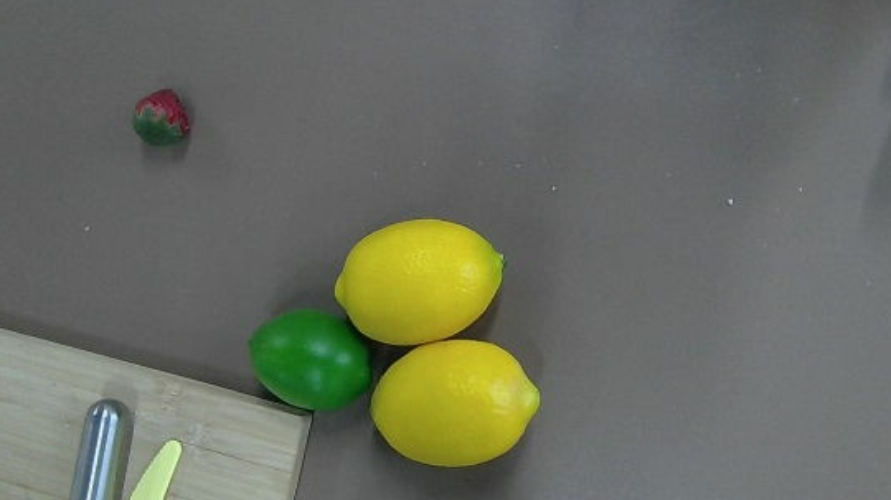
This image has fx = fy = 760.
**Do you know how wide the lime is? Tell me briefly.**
I'd put it at 2.5 inches.

